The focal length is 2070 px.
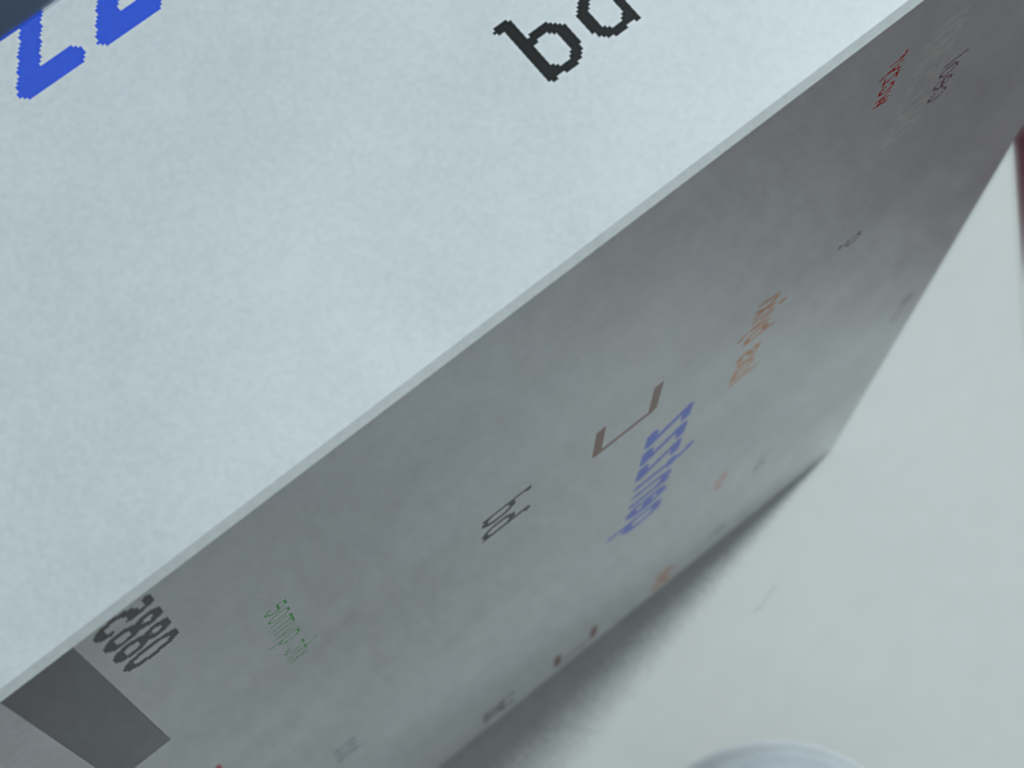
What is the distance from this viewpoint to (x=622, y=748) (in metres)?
0.467

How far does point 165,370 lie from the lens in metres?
0.201

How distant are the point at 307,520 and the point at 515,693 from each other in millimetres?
244

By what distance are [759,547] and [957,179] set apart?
182 mm

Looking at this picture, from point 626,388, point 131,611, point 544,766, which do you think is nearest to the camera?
point 131,611

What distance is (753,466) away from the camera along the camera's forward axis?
41.8 centimetres

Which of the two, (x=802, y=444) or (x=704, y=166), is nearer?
(x=704, y=166)

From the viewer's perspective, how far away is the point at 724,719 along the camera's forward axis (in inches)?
18.47

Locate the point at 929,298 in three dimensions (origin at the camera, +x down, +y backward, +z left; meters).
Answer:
(-0.021, -0.500, -0.101)

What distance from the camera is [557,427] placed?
261 mm

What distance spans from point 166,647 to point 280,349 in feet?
0.122

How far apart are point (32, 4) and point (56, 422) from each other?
1.038 ft

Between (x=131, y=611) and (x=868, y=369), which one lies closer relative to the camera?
(x=131, y=611)

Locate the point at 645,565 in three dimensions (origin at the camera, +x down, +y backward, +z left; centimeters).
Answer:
(3.7, -42.8, -2.8)

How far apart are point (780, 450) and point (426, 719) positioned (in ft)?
0.308

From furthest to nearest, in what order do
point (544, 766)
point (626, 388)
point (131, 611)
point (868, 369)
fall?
point (544, 766)
point (868, 369)
point (626, 388)
point (131, 611)

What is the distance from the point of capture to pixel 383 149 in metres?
0.209

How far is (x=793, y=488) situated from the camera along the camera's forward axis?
48.5 centimetres

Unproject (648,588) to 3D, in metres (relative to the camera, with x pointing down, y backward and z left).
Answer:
(0.046, -0.463, -0.030)

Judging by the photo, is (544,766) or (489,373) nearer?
(489,373)

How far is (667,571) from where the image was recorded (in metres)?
0.461

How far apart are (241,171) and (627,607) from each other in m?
0.272

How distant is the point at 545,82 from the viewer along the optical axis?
0.211m
